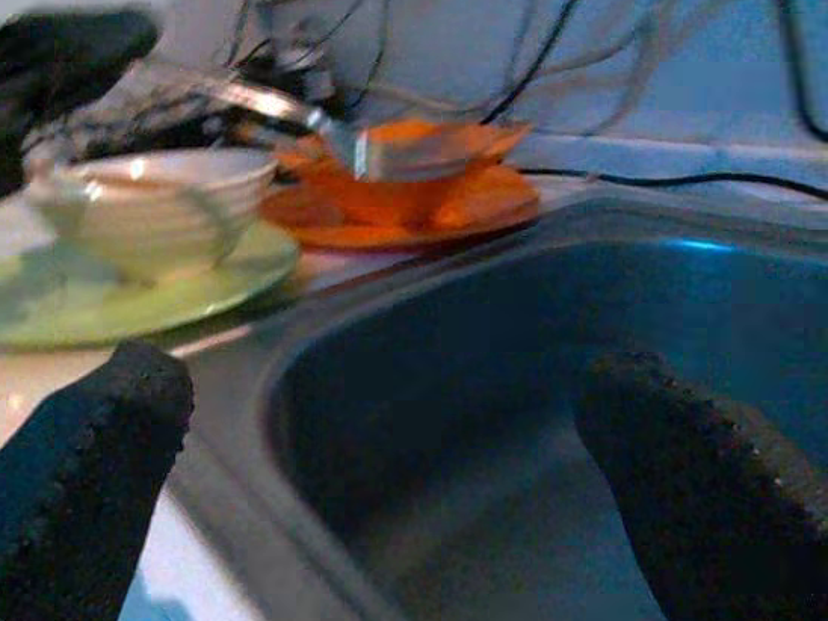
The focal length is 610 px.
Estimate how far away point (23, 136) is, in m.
0.232
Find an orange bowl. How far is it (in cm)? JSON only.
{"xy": [369, 203], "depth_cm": 46.1}
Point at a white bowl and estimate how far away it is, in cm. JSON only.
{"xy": [160, 233], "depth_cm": 35.0}
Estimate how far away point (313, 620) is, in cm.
16.1
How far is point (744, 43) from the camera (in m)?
0.427
